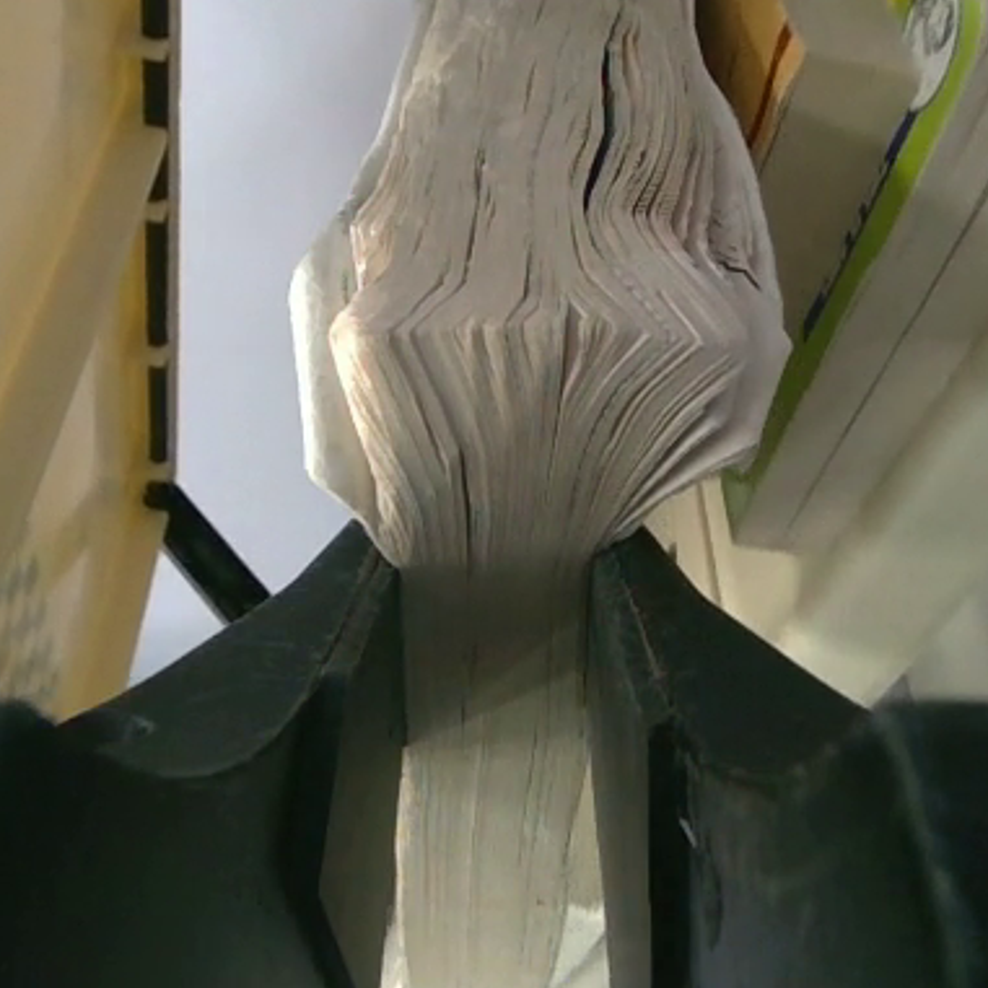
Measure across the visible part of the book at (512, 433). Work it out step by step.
Actual size ~ 4.4 cm
Edge pixels: (299, 368), (686, 486)
Apparent size = sqrt((686 - 299)**2 + (486 - 368)**2) = 405 px
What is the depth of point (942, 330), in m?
0.194
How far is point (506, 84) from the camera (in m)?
0.146
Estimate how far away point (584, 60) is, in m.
0.152
